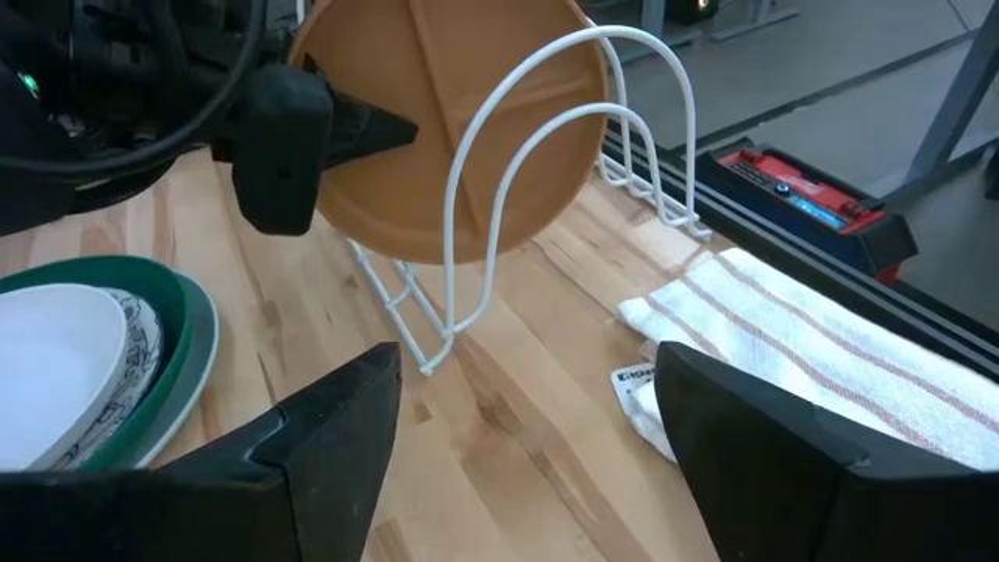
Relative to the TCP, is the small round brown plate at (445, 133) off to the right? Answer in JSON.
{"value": false}

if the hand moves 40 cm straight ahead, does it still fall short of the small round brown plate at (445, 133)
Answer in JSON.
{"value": false}

